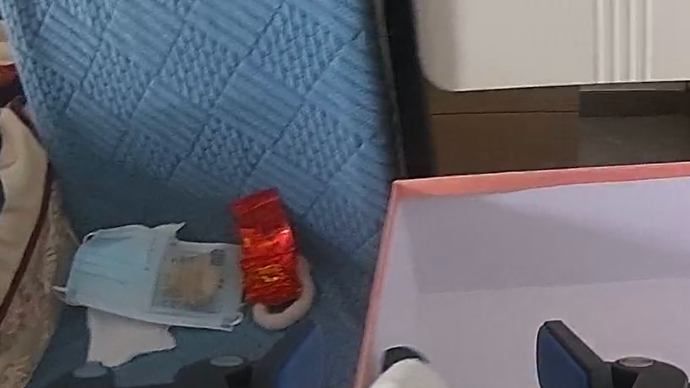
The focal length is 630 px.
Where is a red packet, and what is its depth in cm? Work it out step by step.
Location: (261, 221)
Opposite edges: (258, 192), (275, 305)
Size in the image = sqrt((275 - 258)^2 + (305 - 192)^2) = 114 px
True size ≈ 10.1 cm
Distance = focal length * true size / size in the image = 630 * 10.1 / 114 = 55.8 cm
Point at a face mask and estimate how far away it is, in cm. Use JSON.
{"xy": [144, 274], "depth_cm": 54.2}
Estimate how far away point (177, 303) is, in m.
0.533
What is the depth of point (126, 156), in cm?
54.2
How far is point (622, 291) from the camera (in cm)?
51.3
